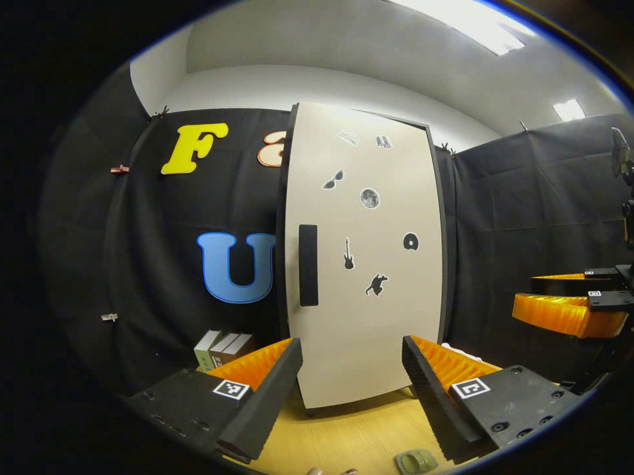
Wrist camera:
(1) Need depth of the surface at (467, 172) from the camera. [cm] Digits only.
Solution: 104.3
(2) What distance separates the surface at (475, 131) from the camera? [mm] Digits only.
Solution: 1394
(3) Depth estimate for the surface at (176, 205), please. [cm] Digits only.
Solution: 76.1
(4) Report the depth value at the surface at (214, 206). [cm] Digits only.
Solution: 81.7
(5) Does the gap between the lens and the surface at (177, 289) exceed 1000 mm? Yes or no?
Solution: No.
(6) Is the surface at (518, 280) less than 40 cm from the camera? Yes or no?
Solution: No.
